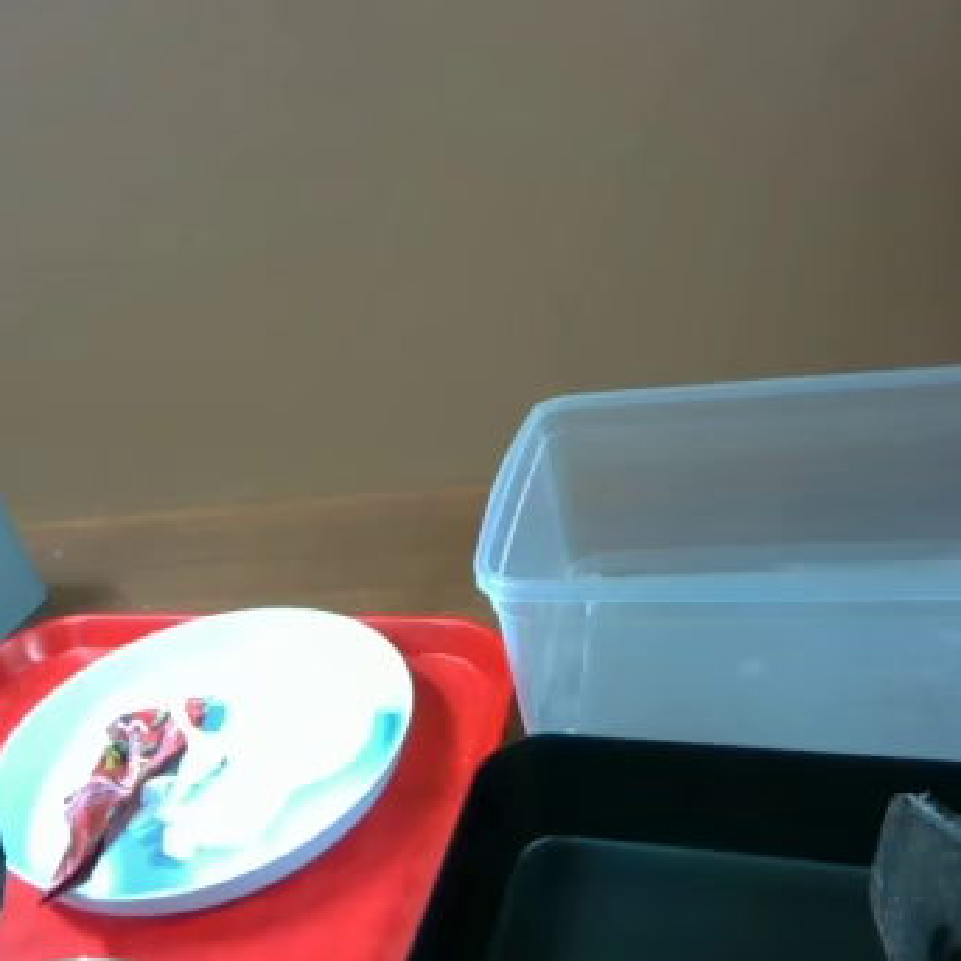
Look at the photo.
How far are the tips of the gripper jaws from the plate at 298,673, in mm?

It's 355 millimeters.

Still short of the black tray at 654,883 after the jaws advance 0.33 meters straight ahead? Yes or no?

No

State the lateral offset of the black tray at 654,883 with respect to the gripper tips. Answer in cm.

Estimate: 7.3 centimeters to the right.

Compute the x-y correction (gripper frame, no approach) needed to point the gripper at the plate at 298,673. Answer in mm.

Shift 69 millimeters to the left and 187 millimeters down.

